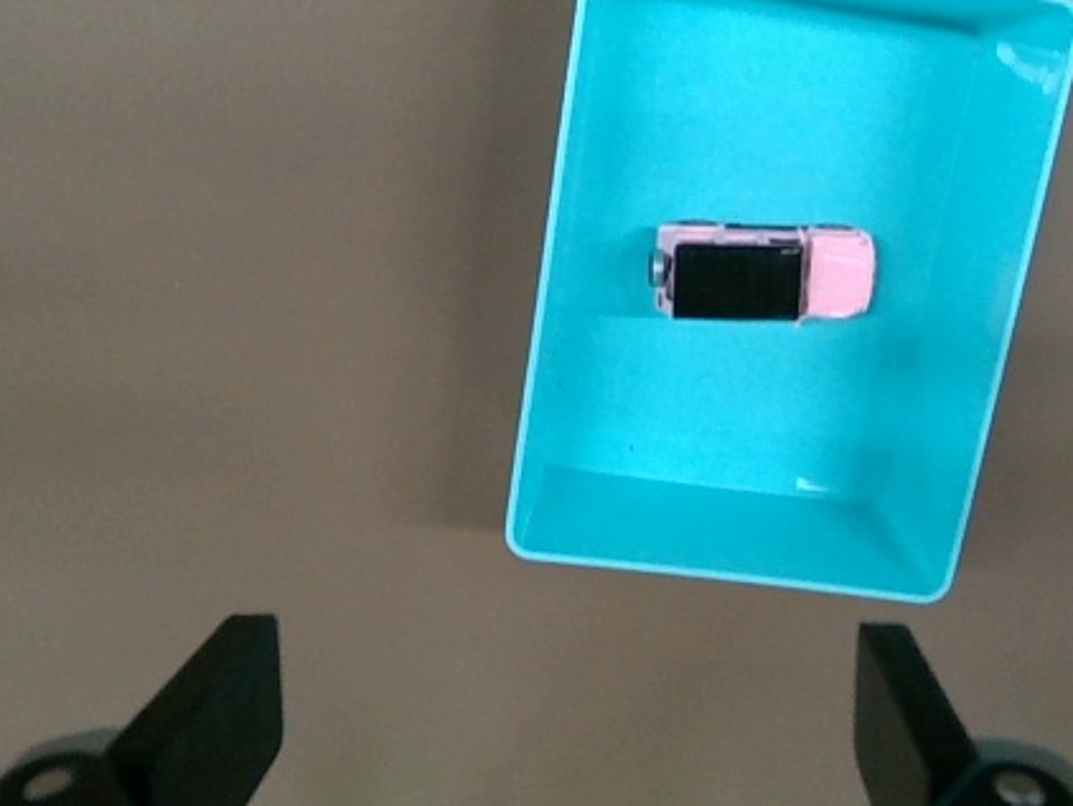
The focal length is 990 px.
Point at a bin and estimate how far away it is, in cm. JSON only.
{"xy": [710, 519], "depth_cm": 56.5}
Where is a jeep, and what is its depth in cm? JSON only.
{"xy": [766, 273], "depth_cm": 54.4}
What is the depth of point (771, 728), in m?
0.64
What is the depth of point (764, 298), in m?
0.55
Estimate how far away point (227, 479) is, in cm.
58.8
